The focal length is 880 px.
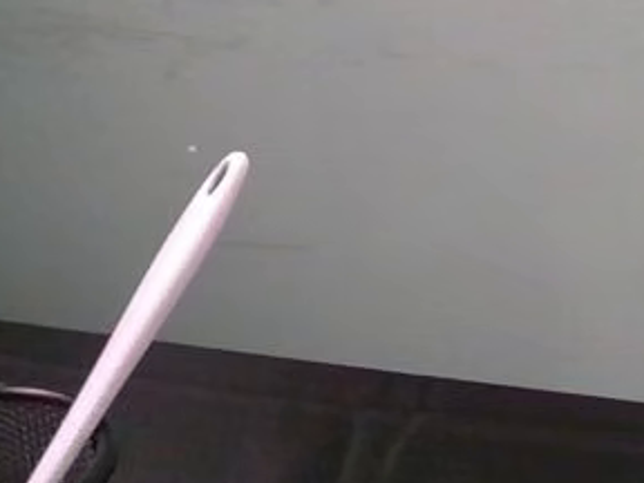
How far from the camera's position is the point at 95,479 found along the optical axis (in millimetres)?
238

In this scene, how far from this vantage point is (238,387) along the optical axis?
486mm

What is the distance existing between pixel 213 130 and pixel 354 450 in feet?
1.509

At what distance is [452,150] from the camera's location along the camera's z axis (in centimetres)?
76.2

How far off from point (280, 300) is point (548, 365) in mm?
262

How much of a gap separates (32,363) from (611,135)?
47.8cm

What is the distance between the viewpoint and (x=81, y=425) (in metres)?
0.223

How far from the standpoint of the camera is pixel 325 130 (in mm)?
792

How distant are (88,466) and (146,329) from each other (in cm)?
5.4

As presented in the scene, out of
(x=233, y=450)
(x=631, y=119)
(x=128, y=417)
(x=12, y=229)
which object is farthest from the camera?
(x=12, y=229)

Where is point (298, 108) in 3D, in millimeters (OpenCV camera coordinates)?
(-20, -120, 793)

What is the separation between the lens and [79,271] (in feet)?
3.042

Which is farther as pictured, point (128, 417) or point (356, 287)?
point (356, 287)

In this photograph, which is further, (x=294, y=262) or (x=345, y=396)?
(x=294, y=262)

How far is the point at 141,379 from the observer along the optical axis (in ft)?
1.629

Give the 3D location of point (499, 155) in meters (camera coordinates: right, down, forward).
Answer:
(0.154, -0.075, 0.751)

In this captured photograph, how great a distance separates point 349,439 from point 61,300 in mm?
582

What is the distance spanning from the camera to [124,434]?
0.454 m

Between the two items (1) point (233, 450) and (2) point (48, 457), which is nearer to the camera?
(2) point (48, 457)

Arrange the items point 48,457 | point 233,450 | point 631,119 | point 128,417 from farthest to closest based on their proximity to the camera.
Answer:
point 631,119
point 128,417
point 233,450
point 48,457

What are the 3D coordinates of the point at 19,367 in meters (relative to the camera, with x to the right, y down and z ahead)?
(-0.168, 0.070, 0.510)

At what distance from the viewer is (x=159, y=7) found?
31.61 inches

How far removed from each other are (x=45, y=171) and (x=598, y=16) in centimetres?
55.0
